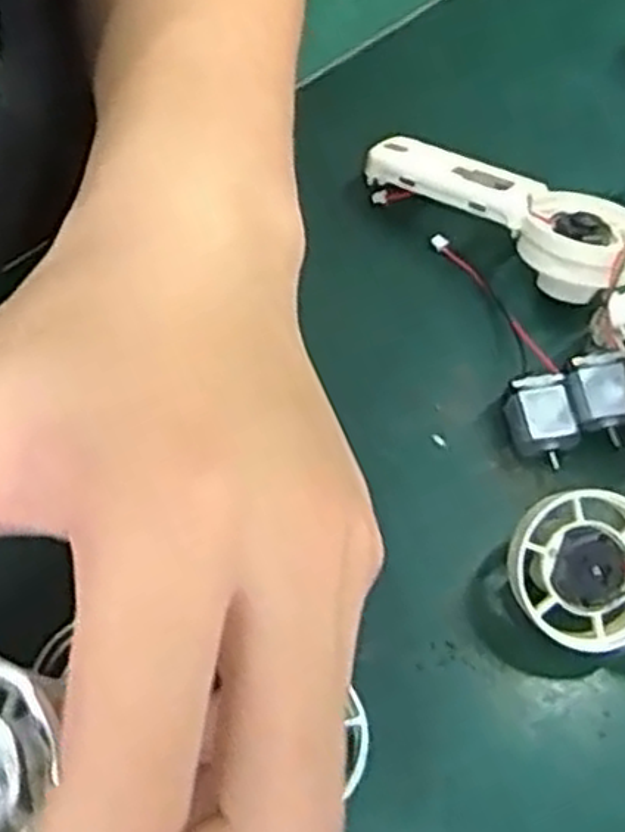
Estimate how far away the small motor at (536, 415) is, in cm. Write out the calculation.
Endpoints: (554, 373), (554, 470)
Real span ≈ 2.8 cm
Apparent span = 470 - 373 = 97 px
Focal length ≈ 1010 px
Distance = focal length × real span / apparent span = 1010 × 2.8 / 97 = 29.2 cm
